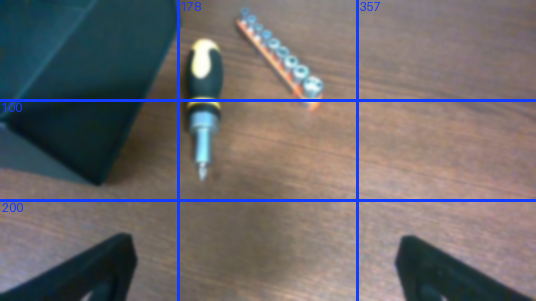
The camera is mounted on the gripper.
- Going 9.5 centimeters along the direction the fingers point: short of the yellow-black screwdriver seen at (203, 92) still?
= Yes
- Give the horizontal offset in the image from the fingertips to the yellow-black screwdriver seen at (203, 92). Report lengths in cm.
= 4.6 left
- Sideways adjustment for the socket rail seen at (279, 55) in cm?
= 1.1 right
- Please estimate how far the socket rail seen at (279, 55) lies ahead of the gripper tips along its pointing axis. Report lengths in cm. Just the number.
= 17.7
